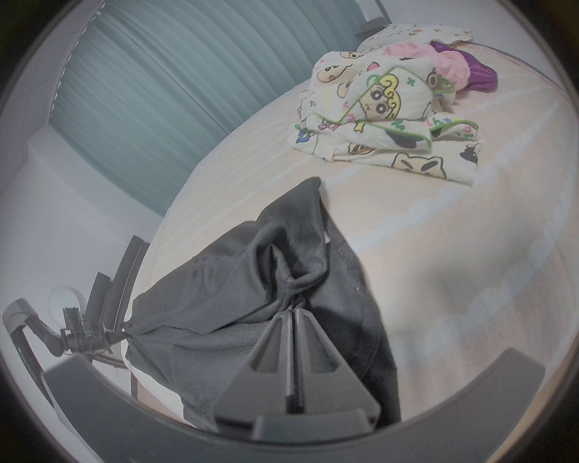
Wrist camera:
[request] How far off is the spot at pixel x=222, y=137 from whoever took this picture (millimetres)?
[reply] About 1366 millimetres.
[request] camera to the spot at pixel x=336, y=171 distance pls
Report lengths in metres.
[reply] About 0.163 metres.
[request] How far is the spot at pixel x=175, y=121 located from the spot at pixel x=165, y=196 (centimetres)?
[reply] About 108.3 centimetres.
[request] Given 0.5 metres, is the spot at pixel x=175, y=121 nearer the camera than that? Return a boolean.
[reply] False
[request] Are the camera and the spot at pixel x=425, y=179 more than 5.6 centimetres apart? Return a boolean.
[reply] True
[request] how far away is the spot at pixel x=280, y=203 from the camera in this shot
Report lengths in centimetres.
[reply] About 14.7 centimetres.
